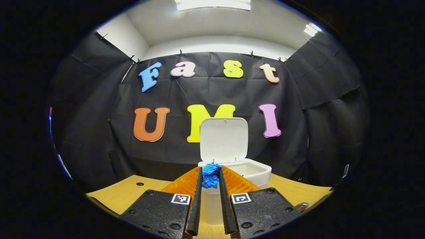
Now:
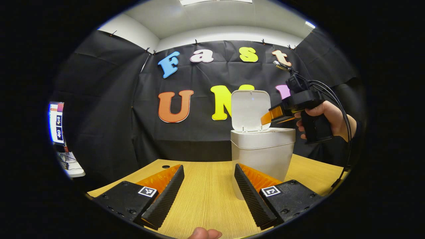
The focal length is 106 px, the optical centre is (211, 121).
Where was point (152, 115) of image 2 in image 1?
[128, 130]
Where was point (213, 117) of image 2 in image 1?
[189, 139]
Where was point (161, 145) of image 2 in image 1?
[135, 162]
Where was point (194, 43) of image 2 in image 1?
[178, 54]
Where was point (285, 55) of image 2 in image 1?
[273, 70]
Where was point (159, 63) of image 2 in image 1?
[140, 74]
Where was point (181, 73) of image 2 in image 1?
[159, 88]
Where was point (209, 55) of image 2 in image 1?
[190, 68]
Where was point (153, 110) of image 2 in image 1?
[128, 126]
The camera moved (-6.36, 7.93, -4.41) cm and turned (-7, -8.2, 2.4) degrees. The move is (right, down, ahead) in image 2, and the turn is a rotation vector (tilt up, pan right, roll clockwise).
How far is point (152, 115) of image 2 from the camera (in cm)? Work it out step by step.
In image 1: (128, 130)
Lens distortion: too large to triangulate
Estimated depth: about 73.6 cm
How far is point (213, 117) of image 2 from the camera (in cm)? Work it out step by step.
In image 1: (189, 139)
Lens distortion: small
With the camera's turn undone = (189, 139) rotated by (7, 8.2, -2.4) degrees = (205, 126)
Shift in y = 126 - 117 = 9 px, too small to triangulate
Estimated depth: about 71.1 cm
